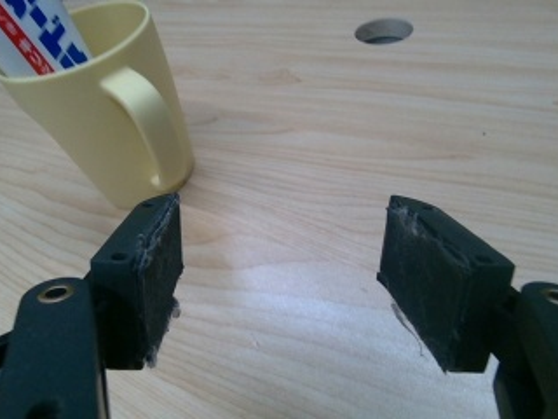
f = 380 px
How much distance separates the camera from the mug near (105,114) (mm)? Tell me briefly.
Somewhere near 182 millimetres.
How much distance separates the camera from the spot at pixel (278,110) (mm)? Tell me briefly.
Somewhere near 292 millimetres.
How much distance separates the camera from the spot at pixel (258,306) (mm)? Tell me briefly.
Somewhere near 186 millimetres.
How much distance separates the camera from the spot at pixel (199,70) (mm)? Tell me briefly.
Somewhere near 354 millimetres.
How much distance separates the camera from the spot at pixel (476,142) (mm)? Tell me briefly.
Somewhere near 237 millimetres.
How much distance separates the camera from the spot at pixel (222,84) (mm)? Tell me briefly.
Somewhere near 330 millimetres.
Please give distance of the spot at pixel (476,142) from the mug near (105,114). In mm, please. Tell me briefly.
~213 millimetres
